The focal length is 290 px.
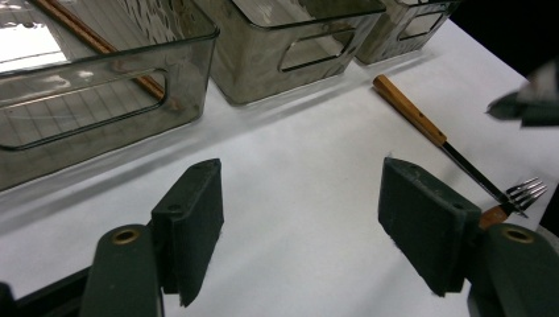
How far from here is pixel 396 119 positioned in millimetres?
301

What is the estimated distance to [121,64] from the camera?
0.450 feet

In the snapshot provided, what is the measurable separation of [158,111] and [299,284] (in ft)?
0.461

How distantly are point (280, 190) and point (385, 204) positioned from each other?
120 mm

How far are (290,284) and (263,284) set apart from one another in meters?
0.018

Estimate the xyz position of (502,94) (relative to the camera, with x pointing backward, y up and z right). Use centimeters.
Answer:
(-41.3, 9.3, 32.9)

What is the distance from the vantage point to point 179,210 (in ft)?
0.227

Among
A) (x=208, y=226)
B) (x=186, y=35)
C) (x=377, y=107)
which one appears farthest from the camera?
(x=377, y=107)

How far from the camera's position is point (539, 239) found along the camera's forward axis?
0.062 m

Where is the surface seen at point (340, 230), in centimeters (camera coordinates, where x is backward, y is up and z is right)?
(-20.7, -5.2, 4.5)

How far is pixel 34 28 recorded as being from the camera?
21.8cm

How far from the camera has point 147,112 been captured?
6.93 inches

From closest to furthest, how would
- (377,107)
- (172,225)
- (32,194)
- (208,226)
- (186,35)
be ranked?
1. (172,225)
2. (208,226)
3. (32,194)
4. (186,35)
5. (377,107)

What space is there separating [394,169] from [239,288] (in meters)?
0.120

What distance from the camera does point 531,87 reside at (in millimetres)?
177

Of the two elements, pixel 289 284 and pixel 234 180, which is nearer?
pixel 289 284

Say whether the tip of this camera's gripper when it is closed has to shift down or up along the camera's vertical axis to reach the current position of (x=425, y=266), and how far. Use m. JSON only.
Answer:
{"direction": "down", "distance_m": 0.022}

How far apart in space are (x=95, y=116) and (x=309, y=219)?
0.164m

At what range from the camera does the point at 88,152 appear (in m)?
0.170

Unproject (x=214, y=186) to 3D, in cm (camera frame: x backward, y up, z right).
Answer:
(-9.1, -0.9, -2.0)

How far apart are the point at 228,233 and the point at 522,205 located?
298 millimetres

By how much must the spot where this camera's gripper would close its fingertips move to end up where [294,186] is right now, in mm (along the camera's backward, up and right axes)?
(-103, -15, 2)

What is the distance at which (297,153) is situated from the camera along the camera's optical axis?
0.233m

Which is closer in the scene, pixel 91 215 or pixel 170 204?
pixel 170 204

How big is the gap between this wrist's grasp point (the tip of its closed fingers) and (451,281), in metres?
0.058

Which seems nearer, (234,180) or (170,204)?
(170,204)

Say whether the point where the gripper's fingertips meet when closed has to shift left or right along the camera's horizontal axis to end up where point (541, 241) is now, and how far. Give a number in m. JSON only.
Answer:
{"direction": "right", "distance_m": 0.046}
